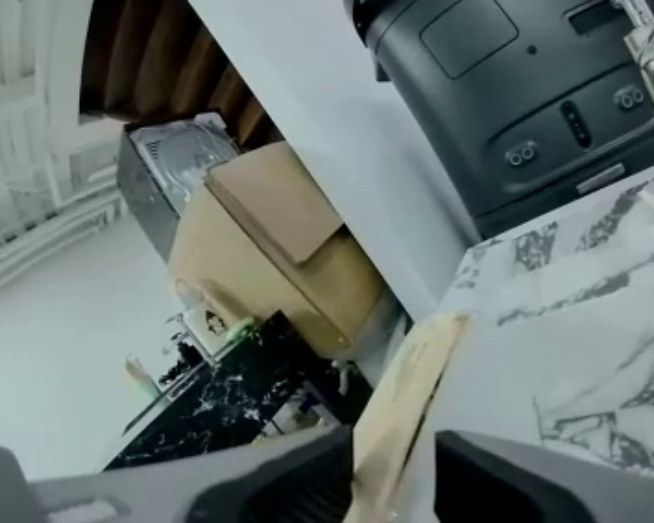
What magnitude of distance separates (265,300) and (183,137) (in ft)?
4.05

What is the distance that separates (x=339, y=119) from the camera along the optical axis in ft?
2.18

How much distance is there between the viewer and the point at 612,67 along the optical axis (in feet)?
0.91

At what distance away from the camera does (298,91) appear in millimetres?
610

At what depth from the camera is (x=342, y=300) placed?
63.5cm

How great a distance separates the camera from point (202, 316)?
71.2cm

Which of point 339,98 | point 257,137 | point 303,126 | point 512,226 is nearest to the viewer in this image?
point 512,226

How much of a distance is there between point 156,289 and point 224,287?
2489 mm

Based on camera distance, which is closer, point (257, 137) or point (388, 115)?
point (388, 115)

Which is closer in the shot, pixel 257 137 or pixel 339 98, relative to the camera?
pixel 339 98

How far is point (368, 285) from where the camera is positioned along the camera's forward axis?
0.70 metres

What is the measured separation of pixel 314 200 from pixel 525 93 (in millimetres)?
485

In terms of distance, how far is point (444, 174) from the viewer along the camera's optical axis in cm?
95.1

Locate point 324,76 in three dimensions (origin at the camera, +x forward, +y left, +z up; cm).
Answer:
(70.8, 2.5, 50.0)

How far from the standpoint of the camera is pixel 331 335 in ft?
1.99

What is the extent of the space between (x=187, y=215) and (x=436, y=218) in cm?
65.7

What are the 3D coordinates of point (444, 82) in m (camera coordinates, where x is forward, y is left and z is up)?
(0.483, -0.216, 0.365)

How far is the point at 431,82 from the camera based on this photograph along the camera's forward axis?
50.5 cm

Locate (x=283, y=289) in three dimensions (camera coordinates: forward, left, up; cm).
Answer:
(60.2, 9.3, -5.8)

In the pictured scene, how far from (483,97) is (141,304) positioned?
306.4cm

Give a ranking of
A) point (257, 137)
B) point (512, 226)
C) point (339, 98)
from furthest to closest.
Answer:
point (257, 137)
point (339, 98)
point (512, 226)

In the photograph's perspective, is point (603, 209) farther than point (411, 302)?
No
